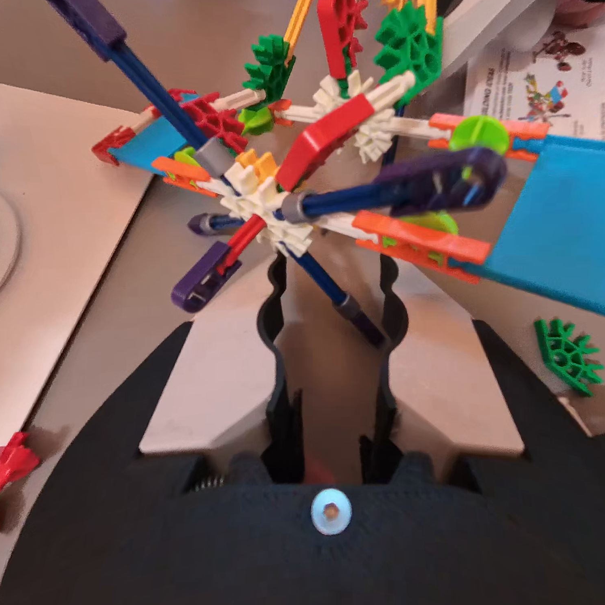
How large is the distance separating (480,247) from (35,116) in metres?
0.264

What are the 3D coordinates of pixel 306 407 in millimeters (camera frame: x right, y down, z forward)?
(3, 47, 152)

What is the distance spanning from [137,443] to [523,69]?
249 millimetres

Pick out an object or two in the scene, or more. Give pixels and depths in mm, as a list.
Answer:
- blue rod (324,288): 125 mm

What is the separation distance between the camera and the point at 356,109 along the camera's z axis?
0.090 m

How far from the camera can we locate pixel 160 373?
8.1cm

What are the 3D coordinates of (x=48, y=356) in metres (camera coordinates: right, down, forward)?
(-0.117, 0.025, 0.168)

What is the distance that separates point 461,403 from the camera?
67 mm

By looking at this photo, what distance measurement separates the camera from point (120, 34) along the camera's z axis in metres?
0.077

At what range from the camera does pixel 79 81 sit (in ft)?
0.719

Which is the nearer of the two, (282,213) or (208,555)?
(208,555)

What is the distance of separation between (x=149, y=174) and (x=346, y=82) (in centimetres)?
13.0

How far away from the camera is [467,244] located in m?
0.071

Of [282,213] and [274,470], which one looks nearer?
[282,213]

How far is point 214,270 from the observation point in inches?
3.99

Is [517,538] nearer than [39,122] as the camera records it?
Yes

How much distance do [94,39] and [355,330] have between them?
0.434 ft

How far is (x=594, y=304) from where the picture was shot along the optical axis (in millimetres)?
64
